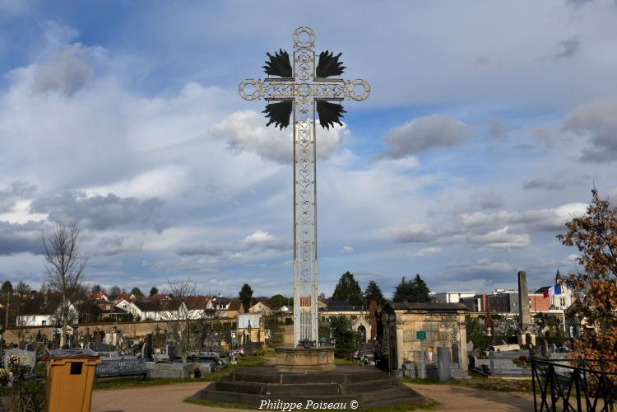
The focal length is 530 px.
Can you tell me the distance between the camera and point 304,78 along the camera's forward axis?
17.4 meters

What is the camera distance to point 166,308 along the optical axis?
64.3 meters

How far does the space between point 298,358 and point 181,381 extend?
332 inches

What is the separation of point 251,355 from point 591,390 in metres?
31.0

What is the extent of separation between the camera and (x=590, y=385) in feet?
32.6

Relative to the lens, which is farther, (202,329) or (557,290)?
(557,290)

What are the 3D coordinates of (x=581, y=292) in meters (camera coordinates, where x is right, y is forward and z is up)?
(5.10, 9.84, -1.61)

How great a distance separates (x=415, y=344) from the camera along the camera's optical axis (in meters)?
22.5

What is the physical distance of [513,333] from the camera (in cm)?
5503

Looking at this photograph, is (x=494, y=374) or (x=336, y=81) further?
(x=494, y=374)

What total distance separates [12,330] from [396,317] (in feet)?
118

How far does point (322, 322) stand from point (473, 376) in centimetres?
3299

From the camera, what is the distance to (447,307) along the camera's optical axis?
2298 centimetres

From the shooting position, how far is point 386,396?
13977 millimetres

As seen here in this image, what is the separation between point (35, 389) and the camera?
10211mm

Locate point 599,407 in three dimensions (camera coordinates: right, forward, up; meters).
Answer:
(7.61, 13.76, -5.27)

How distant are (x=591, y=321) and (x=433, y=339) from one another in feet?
43.8

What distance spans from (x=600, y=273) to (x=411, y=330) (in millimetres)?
13482

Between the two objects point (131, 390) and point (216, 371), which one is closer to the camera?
point (131, 390)

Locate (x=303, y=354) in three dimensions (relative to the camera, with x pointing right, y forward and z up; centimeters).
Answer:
(-15, 1496, -423)

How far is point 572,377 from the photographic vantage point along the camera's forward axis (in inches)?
353

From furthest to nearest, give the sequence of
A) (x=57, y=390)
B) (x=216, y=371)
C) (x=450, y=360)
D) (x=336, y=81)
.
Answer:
(x=216, y=371)
(x=450, y=360)
(x=336, y=81)
(x=57, y=390)

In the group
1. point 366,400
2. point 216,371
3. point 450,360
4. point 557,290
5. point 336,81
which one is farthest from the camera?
point 557,290
